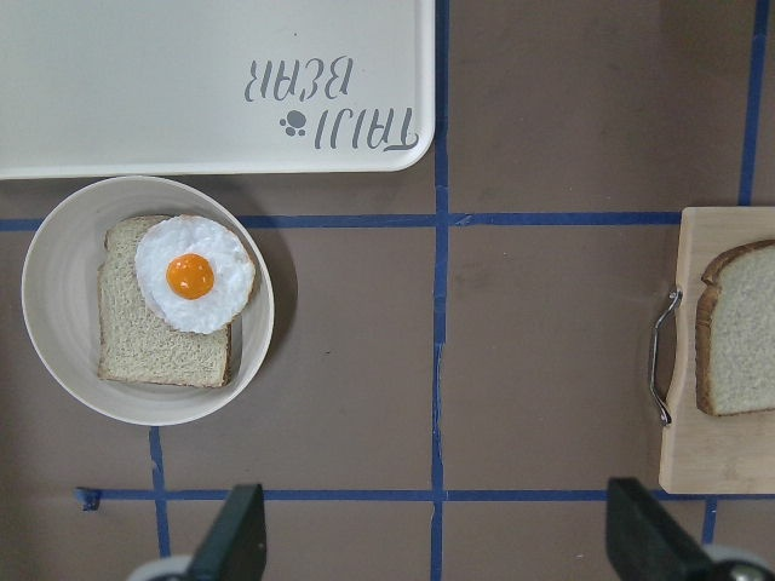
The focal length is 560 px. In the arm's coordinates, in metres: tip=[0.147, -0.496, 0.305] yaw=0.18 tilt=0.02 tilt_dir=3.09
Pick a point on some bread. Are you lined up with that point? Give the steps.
Bread: pixel (735, 305)
Going straight down, the gripper lands at: (412, 321)
Error right in the image ~ 0.245 m
Error up in the image ~ 0.013 m
Image right, in the arm's axes = (cos(yaw), sin(yaw)) = (cos(0.18), sin(0.18)) = (0.984, 0.179)
Image up, in the arm's axes = (-sin(yaw), cos(yaw)) = (-0.179, 0.984)
Move = error right * image right + error up * image up = 0.245 * (0.984, 0.179) + 0.013 * (-0.179, 0.984) = (0.239, 0.057) m
Goal = tip + move = (0.147, -0.496) + (0.239, 0.057) = (0.386, -0.439) m
Length of the move = sqrt(0.239**2 + 0.057**2) = 0.246 m
Lined up (within 0.02 m)? 0.246 >= 0.02, so no
